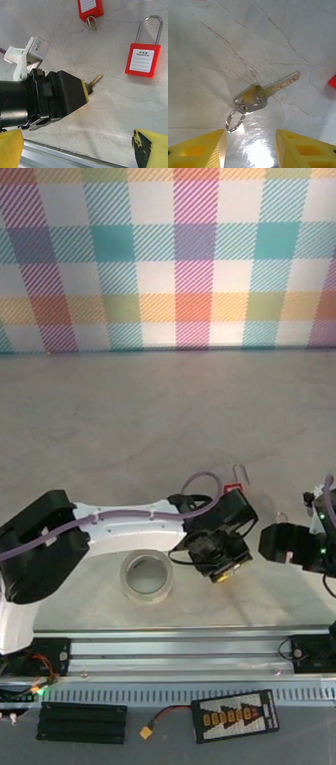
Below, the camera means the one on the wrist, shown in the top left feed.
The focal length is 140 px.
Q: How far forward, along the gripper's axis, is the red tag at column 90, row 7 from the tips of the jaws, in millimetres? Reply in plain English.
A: Measured along the approach axis, the fingertips are short of the red tag at column 90, row 7 by 194mm.
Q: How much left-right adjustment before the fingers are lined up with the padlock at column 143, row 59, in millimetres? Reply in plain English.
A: Lining my fingers up with the padlock at column 143, row 59 takes a sideways move of 93mm to the right.
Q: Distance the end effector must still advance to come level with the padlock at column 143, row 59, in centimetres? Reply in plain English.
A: Depth-wise, along the approach, the padlock at column 143, row 59 lies in front of the fingers by 11.9cm.
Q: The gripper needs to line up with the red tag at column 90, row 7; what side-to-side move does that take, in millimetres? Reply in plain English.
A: I need to move sideways to line up with the red tag at column 90, row 7, and the move is 23mm to the right.
